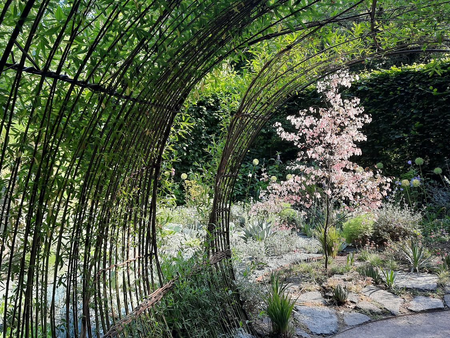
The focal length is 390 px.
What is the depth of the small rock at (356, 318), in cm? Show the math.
Edge pixels: (343, 319), (370, 318)
Real size ≈ 22.5 cm
Size in the image = √((370 − 343)² + (319 − 318)²) = 27 px
Depth = focal length × real size ÷ size in the image = 390 × 22.5 ÷ 27 = 325.0 cm
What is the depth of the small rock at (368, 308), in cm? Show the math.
Edge pixels: (356, 303), (381, 312)
Real size ≈ 23.1 cm
Size in the image = √((381 − 356)² + (312 − 303)²) = 27 px
Depth = focal length × real size ÷ size in the image = 390 × 23.1 ÷ 27 = 333.7 cm
